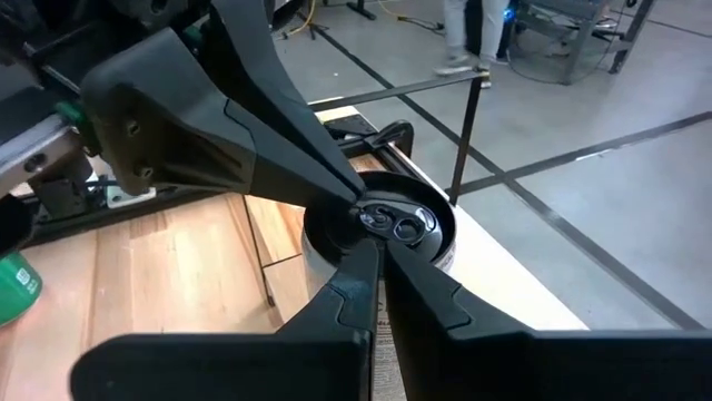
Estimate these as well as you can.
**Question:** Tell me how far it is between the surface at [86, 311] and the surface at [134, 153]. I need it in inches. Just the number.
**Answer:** 12

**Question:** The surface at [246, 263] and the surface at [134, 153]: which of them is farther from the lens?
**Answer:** surface at [246, 263]

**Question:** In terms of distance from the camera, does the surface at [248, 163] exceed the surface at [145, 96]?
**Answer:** yes

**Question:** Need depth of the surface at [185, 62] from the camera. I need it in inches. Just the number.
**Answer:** 4

